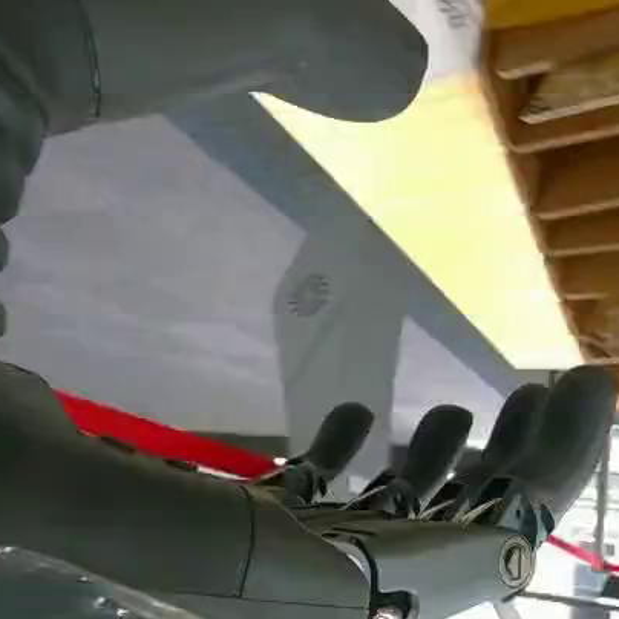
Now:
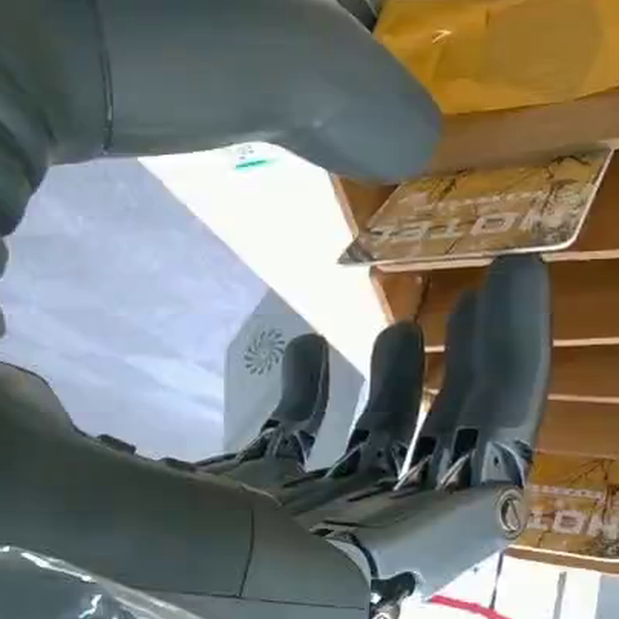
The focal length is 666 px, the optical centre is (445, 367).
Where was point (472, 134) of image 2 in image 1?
[596, 27]
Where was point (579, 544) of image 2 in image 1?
out of view
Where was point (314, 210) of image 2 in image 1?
[412, 126]
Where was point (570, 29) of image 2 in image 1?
out of view
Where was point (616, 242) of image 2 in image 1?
out of view
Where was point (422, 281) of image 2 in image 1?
[538, 163]
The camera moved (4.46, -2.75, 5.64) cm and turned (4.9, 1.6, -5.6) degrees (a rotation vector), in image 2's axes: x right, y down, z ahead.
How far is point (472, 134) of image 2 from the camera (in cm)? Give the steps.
Same point in image 1: (596, 27)
Lens distortion: small
With the camera's turn undone = (596, 27) rotated by (-4.9, -1.6, 5.6) degrees = (600, 112)
Parallax in x = 600 - 472 = 128 px
Pixels from centre = 600 - 445 = 155 px
Depth = (focal length * move right - pixels from centre * move ahead) / parallax = (666 * 4.46 - 155 * 5.64) / 128 = (2970.36 - 874.2) / 128 = 2096.16 / 128 = 16.4 cm
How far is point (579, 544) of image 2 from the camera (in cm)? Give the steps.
Same point in image 1: out of view, so can't triangulate
Depth by eye ≈ 19.2 cm
